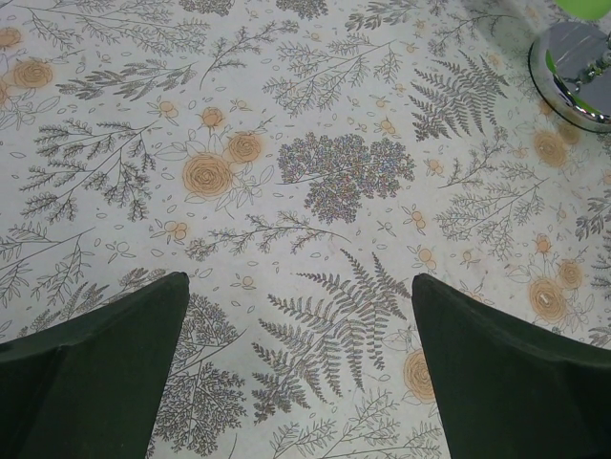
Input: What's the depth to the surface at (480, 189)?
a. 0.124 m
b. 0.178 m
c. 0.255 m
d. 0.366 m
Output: d
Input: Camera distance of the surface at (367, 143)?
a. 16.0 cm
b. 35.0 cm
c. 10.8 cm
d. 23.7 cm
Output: b
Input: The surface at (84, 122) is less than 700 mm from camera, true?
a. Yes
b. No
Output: a
